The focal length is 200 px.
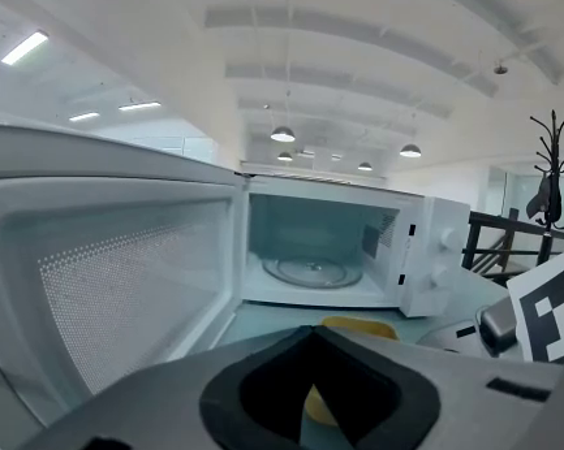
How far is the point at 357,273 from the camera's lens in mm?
458

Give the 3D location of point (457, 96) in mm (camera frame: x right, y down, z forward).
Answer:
(3681, -2860, 2814)

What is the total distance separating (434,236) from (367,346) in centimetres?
33.1

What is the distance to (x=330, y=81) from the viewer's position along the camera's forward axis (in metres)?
3.600

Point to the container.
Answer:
(358, 327)

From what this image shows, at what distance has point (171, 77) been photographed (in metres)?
2.379

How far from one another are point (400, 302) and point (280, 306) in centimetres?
25.4

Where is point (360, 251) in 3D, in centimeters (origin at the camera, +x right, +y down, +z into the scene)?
(22.2, 7.7, 53.0)

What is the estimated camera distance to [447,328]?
0.386 ft

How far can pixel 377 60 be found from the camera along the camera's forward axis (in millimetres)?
2765

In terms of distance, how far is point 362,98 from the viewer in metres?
3.792

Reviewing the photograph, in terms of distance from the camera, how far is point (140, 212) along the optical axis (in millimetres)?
135

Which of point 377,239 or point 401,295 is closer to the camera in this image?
point 401,295

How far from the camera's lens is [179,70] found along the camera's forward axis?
246.8cm

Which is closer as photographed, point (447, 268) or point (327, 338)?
point (327, 338)

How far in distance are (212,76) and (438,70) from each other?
170.47 inches

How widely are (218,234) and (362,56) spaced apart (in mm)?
4268

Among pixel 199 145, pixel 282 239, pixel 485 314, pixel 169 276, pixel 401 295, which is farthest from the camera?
pixel 199 145
